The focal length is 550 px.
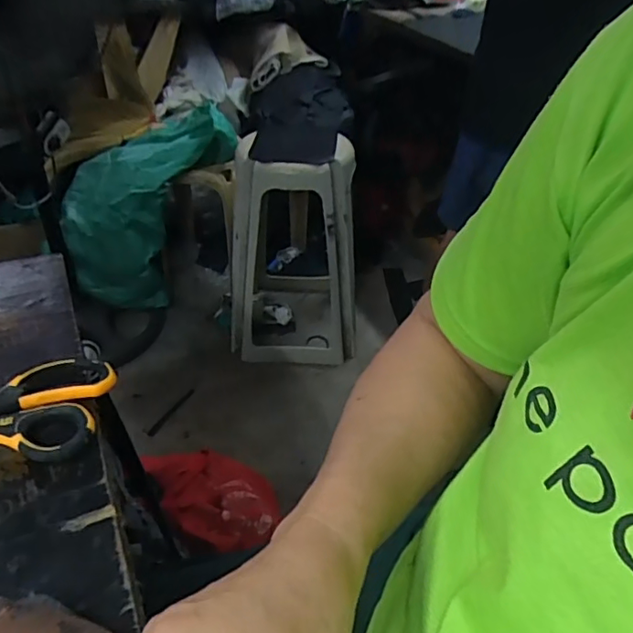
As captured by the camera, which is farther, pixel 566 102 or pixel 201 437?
pixel 201 437

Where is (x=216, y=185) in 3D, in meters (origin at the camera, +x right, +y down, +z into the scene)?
(-0.280, -0.366, 1.543)

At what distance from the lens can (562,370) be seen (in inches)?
8.60

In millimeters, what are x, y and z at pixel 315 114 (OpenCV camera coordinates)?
(-4, -559, 1531)

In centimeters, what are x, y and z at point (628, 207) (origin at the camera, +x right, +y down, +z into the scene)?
(11.3, -3.9, 19.9)

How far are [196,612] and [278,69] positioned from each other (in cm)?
168.0

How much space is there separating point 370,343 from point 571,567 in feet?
4.507

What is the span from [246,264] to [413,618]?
3.860 feet

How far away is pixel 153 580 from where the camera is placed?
0.529 metres

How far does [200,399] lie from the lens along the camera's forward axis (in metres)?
1.424

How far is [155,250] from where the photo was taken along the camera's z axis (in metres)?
1.540

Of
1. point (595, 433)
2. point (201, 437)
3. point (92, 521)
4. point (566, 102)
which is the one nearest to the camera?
point (595, 433)

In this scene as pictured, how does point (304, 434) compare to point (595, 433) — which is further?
point (304, 434)

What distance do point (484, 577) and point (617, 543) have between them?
2.72 inches

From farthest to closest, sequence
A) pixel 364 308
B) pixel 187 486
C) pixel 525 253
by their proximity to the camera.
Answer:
pixel 364 308 → pixel 187 486 → pixel 525 253

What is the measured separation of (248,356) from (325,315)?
29.6cm

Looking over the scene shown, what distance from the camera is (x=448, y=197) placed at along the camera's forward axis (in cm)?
108.7

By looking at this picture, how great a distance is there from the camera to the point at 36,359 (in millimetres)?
455

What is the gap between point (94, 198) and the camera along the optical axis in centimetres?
151.4

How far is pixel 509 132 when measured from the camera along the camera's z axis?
1.047 m

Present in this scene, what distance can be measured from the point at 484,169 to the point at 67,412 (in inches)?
34.35

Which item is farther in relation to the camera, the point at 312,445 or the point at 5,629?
the point at 312,445

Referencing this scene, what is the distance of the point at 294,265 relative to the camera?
6.085ft
